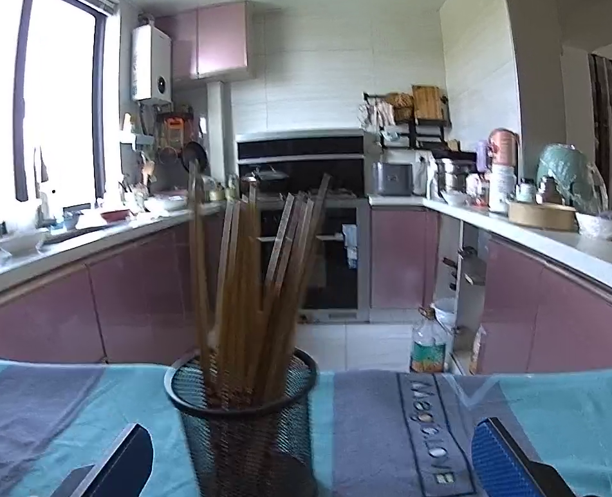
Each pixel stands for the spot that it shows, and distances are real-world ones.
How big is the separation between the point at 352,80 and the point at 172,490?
2.925 m

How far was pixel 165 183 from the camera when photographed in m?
2.702

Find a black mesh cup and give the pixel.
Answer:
(247,445)

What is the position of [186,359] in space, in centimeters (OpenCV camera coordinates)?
(-7.6, 6.8, 23.5)

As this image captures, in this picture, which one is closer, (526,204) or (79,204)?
(526,204)

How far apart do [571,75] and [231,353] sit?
140.36 inches

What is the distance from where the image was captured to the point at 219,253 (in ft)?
7.824

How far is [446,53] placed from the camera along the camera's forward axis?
254.5 centimetres

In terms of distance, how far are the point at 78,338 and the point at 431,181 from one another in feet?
6.673

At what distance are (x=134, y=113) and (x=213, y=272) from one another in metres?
1.195

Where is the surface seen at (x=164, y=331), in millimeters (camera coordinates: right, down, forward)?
(-613, 341, 1602)

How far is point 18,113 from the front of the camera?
1.441 metres

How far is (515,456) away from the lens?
79 mm

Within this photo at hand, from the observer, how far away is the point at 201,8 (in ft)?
8.082

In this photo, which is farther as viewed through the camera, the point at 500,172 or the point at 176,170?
the point at 176,170

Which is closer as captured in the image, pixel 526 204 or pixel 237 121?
pixel 526 204

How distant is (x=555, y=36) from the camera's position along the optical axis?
55.99 inches

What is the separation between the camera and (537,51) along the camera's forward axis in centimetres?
145.1
